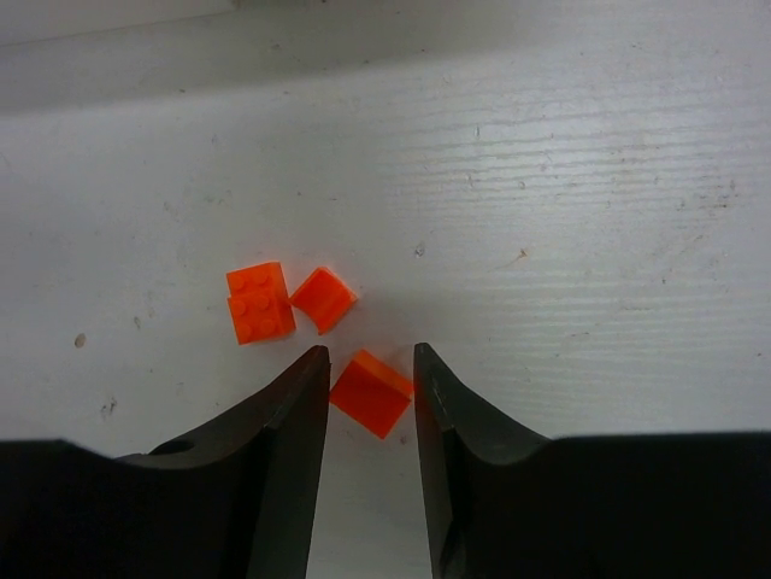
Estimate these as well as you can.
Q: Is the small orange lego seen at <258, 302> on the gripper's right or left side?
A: Left.
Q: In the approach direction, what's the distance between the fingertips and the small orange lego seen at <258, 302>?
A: 1.4 centimetres.
